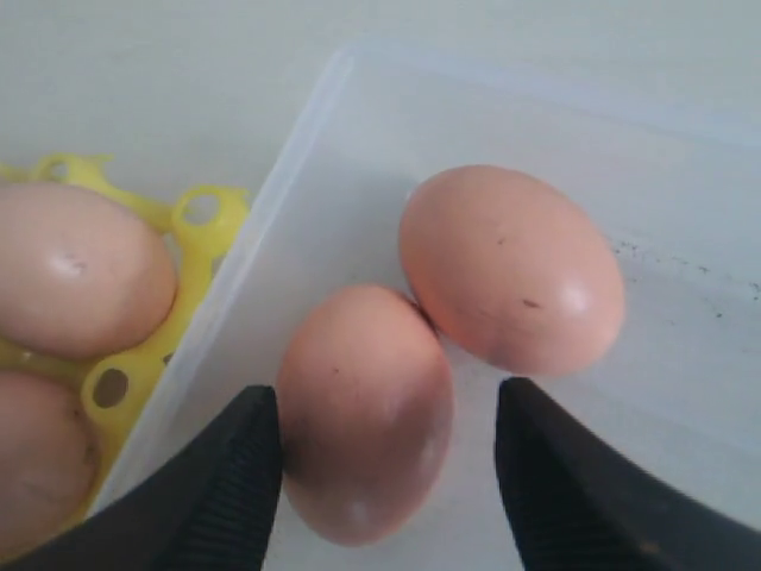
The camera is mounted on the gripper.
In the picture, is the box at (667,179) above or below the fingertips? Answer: above
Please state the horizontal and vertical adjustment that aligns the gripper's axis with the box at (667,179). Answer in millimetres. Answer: right 80 / up 38
